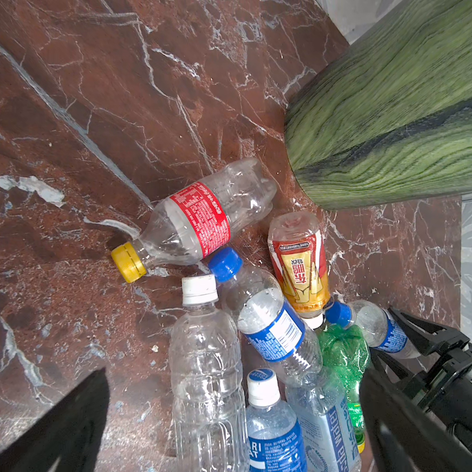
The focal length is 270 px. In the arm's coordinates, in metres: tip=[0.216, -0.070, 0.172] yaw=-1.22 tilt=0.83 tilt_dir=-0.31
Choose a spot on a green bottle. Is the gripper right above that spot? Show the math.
Green bottle: pixel (343, 346)
Going straight down, the gripper lands at: (122, 324)
Offset right in the image: about 0.241 m
Offset up in the image: about -0.039 m
Image right, in the arm's axes = (cos(yaw), sin(yaw)) = (cos(-1.22), sin(-1.22)) = (0.344, -0.939)
Image up, in the arm's axes = (-sin(yaw), cos(yaw)) = (0.939, 0.344)
Move = offset right * image right + offset up * image up = 0.241 * (0.344, -0.939) + (-0.039) * (0.939, 0.344) = (0.046, -0.240) m
Target = tip + move = (0.216, -0.070) + (0.046, -0.240) = (0.262, -0.310) m
Distance to move = sqrt(0.046^2 + (-0.240)^2) = 0.244 m
Lined up (within 0.02 m)? 0.244 >= 0.02, so no
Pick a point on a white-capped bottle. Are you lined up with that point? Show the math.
White-capped bottle: pixel (204, 345)
Going straight down, the gripper lands at: (122, 324)
Offset right in the image: about 0.050 m
Offset up in the image: about -0.012 m
Image right, in the arm's axes = (cos(yaw), sin(yaw)) = (cos(-1.22), sin(-1.22)) = (0.344, -0.939)
Image up, in the arm's axes = (-sin(yaw), cos(yaw)) = (0.939, 0.344)
Move = offset right * image right + offset up * image up = 0.050 * (0.344, -0.939) + (-0.012) * (0.939, 0.344) = (0.006, -0.051) m
Target = tip + move = (0.216, -0.070) + (0.006, -0.051) = (0.222, -0.121) m
Distance to move = sqrt(0.006^2 + (-0.051)^2) = 0.051 m
Lined up (within 0.02 m)? 0.051 >= 0.02, so no
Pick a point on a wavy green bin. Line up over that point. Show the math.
Wavy green bin: pixel (440, 110)
Going straight down, the gripper lands at: (122, 324)
Offset right in the image: about 0.209 m
Offset up in the image: about 0.169 m
Image right, in the arm's axes = (cos(yaw), sin(yaw)) = (cos(-1.22), sin(-1.22)) = (0.344, -0.939)
Image up, in the arm's axes = (-sin(yaw), cos(yaw)) = (0.939, 0.344)
Move = offset right * image right + offset up * image up = 0.209 * (0.344, -0.939) + 0.169 * (0.939, 0.344) = (0.231, -0.138) m
Target = tip + move = (0.216, -0.070) + (0.231, -0.138) = (0.447, -0.208) m
Distance to move = sqrt(0.231^2 + (-0.138)^2) = 0.269 m
Lined up before the move (within 0.02 m)? 0.269 >= 0.02, so no
